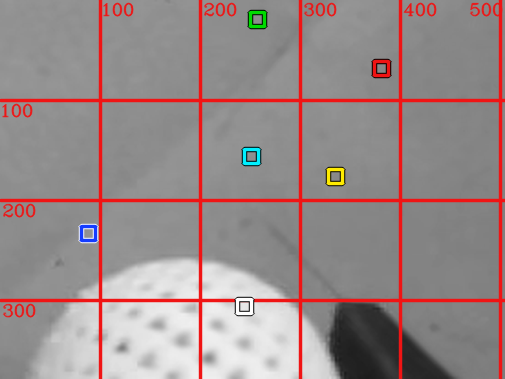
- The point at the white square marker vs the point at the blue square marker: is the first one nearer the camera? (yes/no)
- yes
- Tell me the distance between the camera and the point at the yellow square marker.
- 5.5 in
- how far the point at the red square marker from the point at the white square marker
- 2.0 in
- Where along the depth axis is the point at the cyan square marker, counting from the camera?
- 5.4 in
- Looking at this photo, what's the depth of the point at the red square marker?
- 5.5 in
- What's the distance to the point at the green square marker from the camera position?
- 5.3 in
